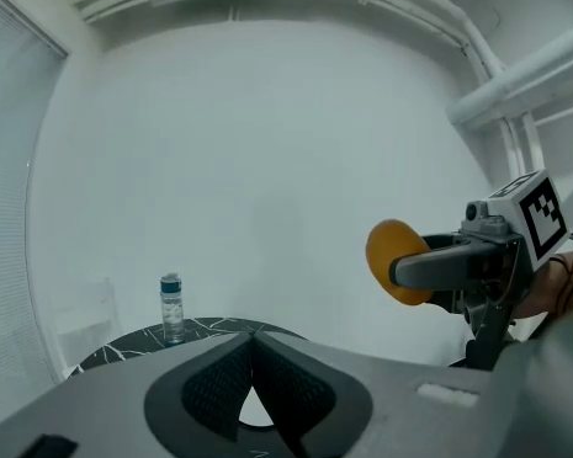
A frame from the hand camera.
Input: Where in the image can you see the bottle? Don't guess: give "n/a" if it isn't shown.
Output: (170, 305)
Input: Report the depth value at the mango. Don't guess: give "n/a" if it isn't shown.
Output: 170 millimetres.
